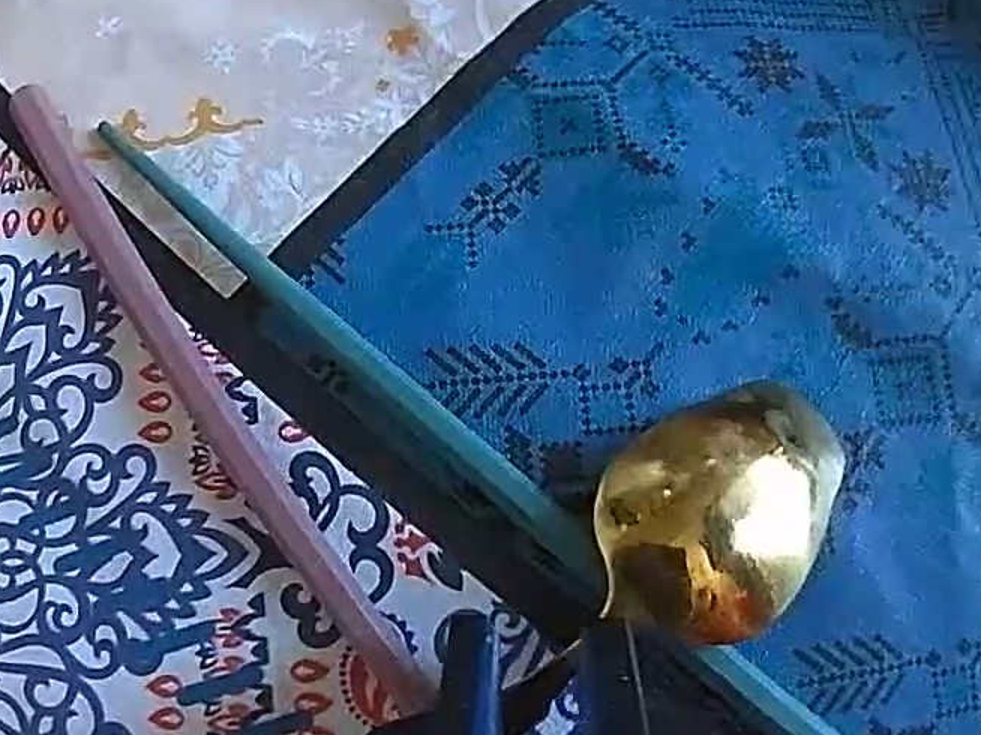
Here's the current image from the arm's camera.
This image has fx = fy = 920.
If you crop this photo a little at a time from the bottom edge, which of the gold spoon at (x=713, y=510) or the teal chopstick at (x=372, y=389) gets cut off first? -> the gold spoon
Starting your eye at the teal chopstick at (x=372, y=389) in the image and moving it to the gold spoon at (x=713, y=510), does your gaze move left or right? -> right
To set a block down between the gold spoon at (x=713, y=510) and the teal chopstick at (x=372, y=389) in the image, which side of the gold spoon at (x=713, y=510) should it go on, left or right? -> left
